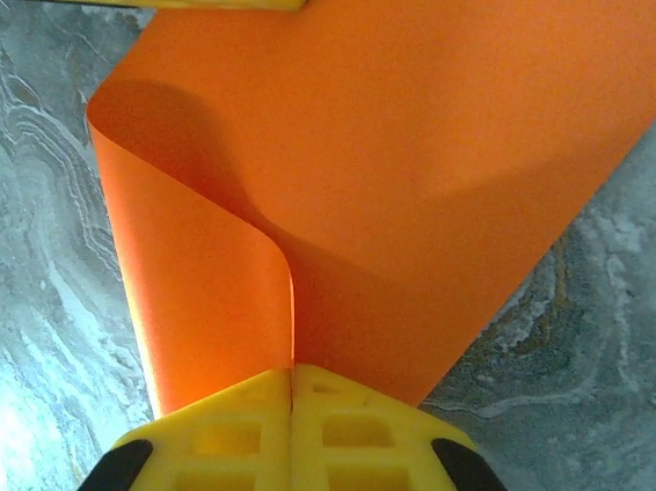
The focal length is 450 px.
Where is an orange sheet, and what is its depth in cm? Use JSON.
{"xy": [390, 144], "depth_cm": 8.5}
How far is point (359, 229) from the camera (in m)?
0.089
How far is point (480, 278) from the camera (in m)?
0.082
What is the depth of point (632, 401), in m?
0.076
